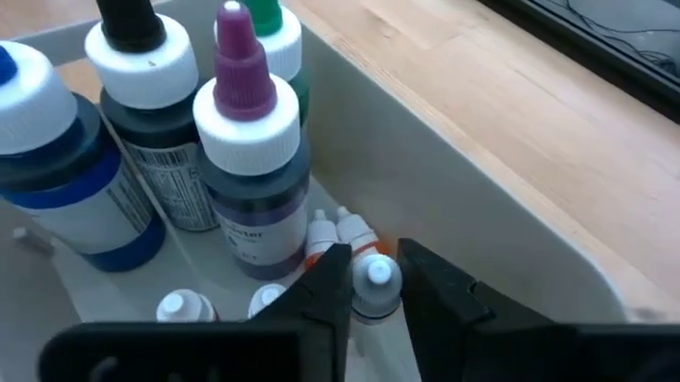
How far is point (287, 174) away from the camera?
0.341 ft

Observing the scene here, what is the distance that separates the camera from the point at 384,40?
0.281 meters

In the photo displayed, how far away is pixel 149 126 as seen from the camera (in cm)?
10.7

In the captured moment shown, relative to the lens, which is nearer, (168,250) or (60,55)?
(60,55)

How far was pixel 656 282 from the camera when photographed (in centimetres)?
18.6

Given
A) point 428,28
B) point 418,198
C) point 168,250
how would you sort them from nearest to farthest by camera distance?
point 418,198 → point 168,250 → point 428,28

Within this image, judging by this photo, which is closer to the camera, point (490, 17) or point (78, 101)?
point (78, 101)

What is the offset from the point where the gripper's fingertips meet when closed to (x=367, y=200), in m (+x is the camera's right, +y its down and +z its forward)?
(0.002, -0.015, 0.054)

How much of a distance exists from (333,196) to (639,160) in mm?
219

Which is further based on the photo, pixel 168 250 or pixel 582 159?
pixel 582 159

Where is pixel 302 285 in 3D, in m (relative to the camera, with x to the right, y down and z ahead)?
(-0.008, 0.020, 0.073)

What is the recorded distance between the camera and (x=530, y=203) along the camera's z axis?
20.6cm

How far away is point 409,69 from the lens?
0.866 ft

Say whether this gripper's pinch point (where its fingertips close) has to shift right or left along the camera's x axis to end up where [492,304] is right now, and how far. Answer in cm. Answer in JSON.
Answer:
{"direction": "right", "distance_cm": 1.8}

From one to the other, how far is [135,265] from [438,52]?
259 mm

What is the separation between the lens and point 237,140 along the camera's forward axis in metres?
0.085

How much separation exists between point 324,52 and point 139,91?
68mm

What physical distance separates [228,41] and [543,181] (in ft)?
0.688

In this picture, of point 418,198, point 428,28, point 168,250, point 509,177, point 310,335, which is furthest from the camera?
point 428,28

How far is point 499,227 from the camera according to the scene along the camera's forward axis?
4.40 inches

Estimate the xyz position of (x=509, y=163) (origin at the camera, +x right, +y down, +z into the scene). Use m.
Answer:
(0.109, -0.019, 0.222)

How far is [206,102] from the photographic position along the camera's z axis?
91 millimetres

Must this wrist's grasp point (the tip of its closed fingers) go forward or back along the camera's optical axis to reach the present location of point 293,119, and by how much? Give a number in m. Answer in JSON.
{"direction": "back", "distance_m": 0.019}

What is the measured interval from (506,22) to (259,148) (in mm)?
326

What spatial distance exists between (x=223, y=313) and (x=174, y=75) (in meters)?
0.102

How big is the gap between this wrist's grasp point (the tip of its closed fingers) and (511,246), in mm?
45

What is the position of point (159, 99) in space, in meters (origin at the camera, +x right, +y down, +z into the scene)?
(-0.053, -0.028, 0.101)
